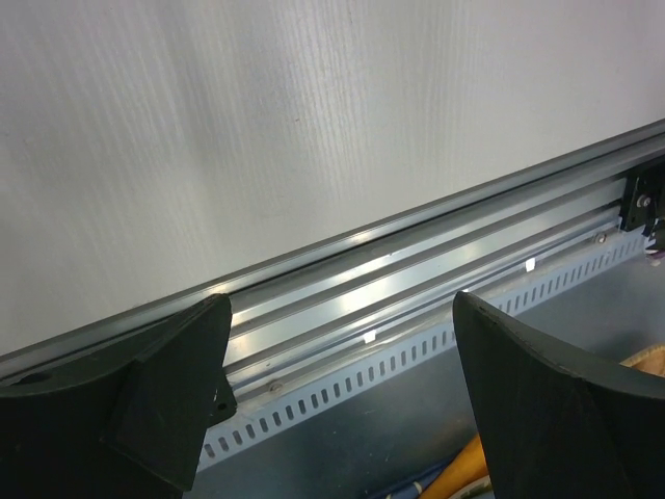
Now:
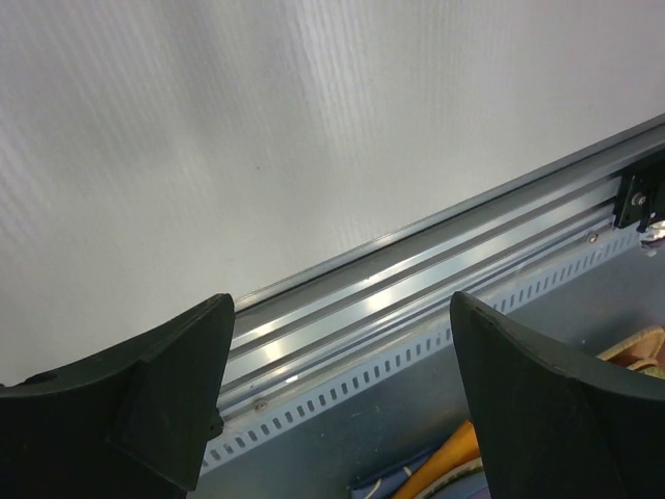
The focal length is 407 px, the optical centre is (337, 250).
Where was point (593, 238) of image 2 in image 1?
[602, 239]
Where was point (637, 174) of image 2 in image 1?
[641, 175]
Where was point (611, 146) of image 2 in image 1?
[611, 146]
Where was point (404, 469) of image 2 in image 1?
[415, 484]
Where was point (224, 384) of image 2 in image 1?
[239, 361]
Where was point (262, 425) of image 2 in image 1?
[274, 413]
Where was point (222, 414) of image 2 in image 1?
[236, 393]
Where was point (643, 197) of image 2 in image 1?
[648, 198]
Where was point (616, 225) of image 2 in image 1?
[623, 228]
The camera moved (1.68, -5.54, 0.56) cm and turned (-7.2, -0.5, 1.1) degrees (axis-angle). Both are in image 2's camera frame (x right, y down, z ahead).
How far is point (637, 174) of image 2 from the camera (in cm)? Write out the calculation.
Match in image 1: (641, 175)
Lens distortion: small
Without the rotation = (641, 175) rotated by (7.2, 0.5, -1.1) degrees = (655, 114)
Shift in y = 114 − 174 = -60 px
Pixels from centre = 114 − 250 = -136 px
Depth = (focal length × move down − pixels from centre × move ahead) ÷ shift = (407 × (-5.54) − (-136) × 0.56) ÷ (-60) = (-2254.78 − (-76.16)) ÷ (-60) = -2178.62 ÷ (-60) = 36.3 cm
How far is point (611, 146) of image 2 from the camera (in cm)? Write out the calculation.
Match in image 1: (611, 146)
Lens distortion: small
Without the rotation = (611, 146) rotated by (7.2, 0.5, -1.1) degrees = (625, 83)
Shift in y = 83 − 146 = -63 px
Pixels from centre = 83 − 250 = -167 px
Depth = (focal length × move down − pixels from centre × move ahead) ÷ shift = (407 × (-5.54) − (-167) × 0.56) ÷ (-63) = (-2254.78 − (-93.52)) ÷ (-63) = -2161.26 ÷ (-63) = 34.3 cm
